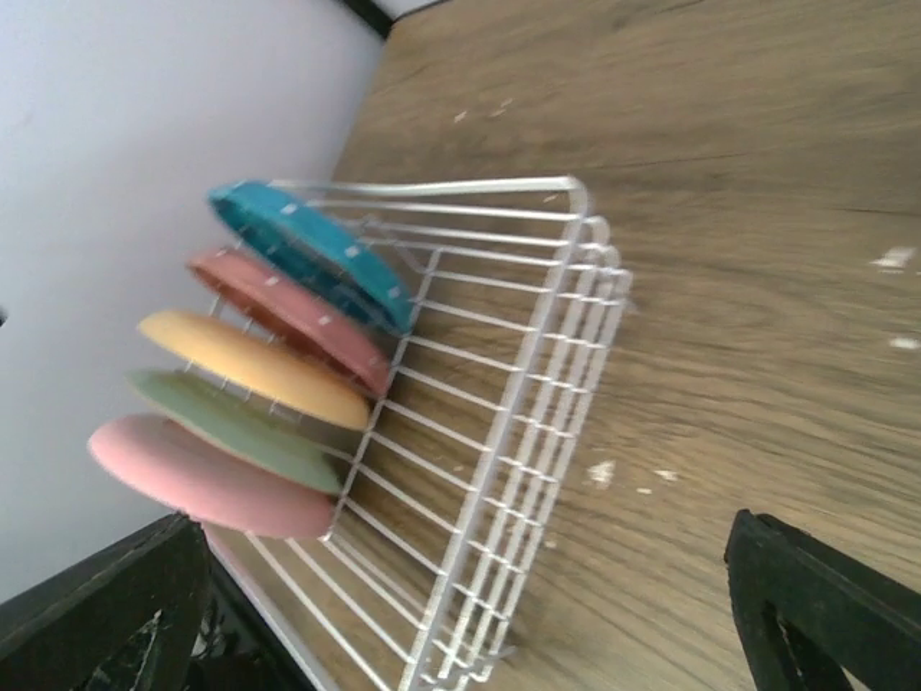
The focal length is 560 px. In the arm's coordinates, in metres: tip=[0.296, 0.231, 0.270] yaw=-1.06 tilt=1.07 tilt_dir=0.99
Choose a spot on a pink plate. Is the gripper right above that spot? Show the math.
Pink plate: at (202, 475)
Spot straight below the gripper: (808, 595)
Error right in the picture ≈ -0.320 m
Error up in the picture ≈ 0.076 m
Picture right, in the arm's axes = (cos(yaw), sin(yaw)) = (cos(-1.06), sin(-1.06)) = (0.489, -0.872)
Picture up, in the arm's axes = (-sin(yaw), cos(yaw)) = (0.872, 0.489)
Move = error right × picture right + error up × picture up = -0.320 × (0.489, -0.872) + 0.076 × (0.872, 0.489) = (-0.090, 0.316) m
Target = tip + move = (0.296, 0.231) + (-0.090, 0.316) = (0.206, 0.547) m
Length of the move = √((-0.090)² + 0.316²) = 0.329 m
Lined up (within 0.02 m)? 0.329 ≥ 0.02, so no
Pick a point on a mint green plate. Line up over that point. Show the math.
Mint green plate: at (230, 421)
Spot straight below the gripper: (808, 595)
Error right in the picture ≈ -0.302 m
Error up in the picture ≈ 0.113 m
Picture right, in the arm's axes = (cos(yaw), sin(yaw)) = (cos(-1.06), sin(-1.06)) = (0.489, -0.872)
Picture up, in the arm's axes = (-sin(yaw), cos(yaw)) = (0.872, 0.489)
Move = error right × picture right + error up × picture up = -0.302 × (0.489, -0.872) + 0.113 × (0.872, 0.489) = (-0.049, 0.319) m
Target = tip + move = (0.296, 0.231) + (-0.049, 0.319) = (0.247, 0.550) m
Length of the move = √((-0.049)² + 0.319²) = 0.323 m
Lined up before moving (within 0.02 m)? 0.323 ≥ 0.02, so no
